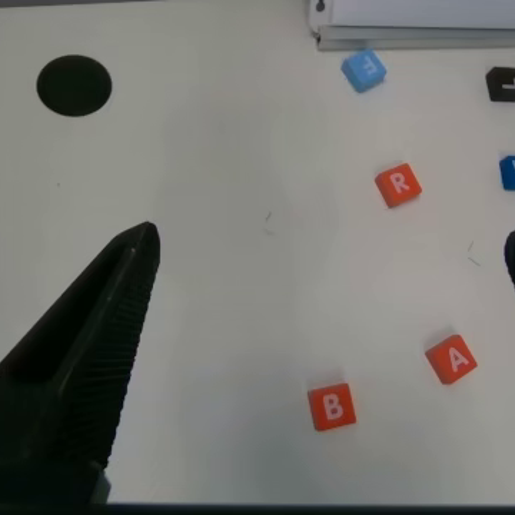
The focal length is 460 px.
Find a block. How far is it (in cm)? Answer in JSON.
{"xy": [328, 399], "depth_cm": 34.4}
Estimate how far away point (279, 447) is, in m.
0.342
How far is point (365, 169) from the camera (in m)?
0.415
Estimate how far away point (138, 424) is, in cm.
32.8
